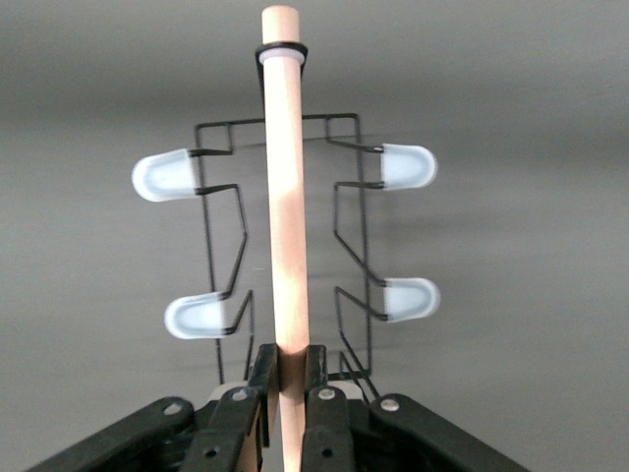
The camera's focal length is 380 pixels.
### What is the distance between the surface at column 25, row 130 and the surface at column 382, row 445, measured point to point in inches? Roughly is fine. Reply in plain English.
Straight-line distance, the surface at column 25, row 130 to the surface at column 382, row 445: 18 in.

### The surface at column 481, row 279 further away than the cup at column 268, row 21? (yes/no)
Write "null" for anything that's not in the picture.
null

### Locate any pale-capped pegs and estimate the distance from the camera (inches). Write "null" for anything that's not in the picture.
column 164, row 176, 6 in

